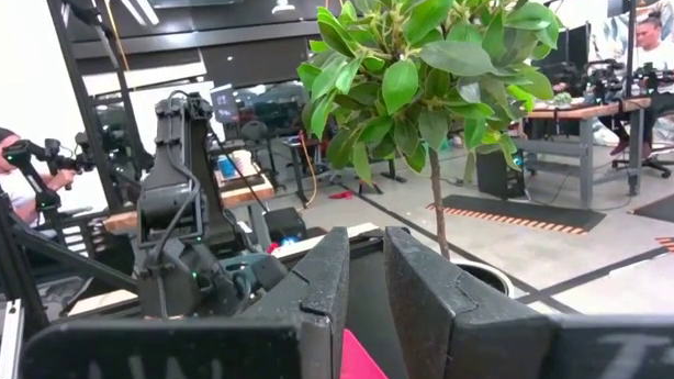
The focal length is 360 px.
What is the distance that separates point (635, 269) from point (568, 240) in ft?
1.570

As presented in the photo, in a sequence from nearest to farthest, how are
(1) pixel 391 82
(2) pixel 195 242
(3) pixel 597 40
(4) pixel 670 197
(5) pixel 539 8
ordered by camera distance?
1. (1) pixel 391 82
2. (5) pixel 539 8
3. (2) pixel 195 242
4. (4) pixel 670 197
5. (3) pixel 597 40

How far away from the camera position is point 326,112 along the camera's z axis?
26.1 centimetres

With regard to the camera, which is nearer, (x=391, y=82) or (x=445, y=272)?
(x=445, y=272)

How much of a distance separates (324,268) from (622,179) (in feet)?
14.059

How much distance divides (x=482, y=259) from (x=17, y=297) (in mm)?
2331

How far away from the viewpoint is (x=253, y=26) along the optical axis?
485.7 cm

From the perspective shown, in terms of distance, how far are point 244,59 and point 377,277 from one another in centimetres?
485.6

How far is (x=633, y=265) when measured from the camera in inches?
80.10

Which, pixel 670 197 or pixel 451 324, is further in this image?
pixel 670 197

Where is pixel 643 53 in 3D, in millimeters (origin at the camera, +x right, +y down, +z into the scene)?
(2763, -1225, 3188)

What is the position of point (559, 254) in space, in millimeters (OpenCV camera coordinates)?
(1420, 414, 2284)

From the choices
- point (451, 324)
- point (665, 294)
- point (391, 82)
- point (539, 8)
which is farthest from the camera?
point (665, 294)

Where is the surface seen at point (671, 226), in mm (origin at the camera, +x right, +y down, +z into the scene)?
(2256, 252, 2398)

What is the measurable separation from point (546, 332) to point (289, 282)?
0.047 metres

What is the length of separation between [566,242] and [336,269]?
283.9cm

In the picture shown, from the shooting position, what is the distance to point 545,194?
10.904 ft

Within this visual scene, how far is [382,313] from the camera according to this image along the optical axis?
60.6 centimetres

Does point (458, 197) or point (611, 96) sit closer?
point (611, 96)

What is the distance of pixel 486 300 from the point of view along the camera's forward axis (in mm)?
64

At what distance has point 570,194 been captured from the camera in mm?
3229

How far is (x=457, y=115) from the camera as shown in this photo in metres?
0.246

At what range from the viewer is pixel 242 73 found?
4.966 metres
